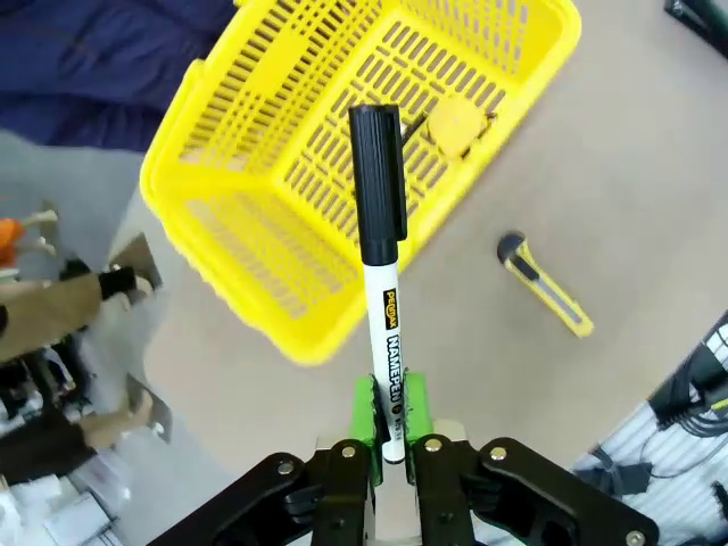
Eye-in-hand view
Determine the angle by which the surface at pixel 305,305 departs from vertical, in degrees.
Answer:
9
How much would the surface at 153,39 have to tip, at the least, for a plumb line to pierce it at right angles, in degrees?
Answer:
79
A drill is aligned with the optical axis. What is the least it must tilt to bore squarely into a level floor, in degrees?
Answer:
22
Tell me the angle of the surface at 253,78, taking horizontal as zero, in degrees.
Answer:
80
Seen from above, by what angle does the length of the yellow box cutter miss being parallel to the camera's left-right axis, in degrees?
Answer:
42
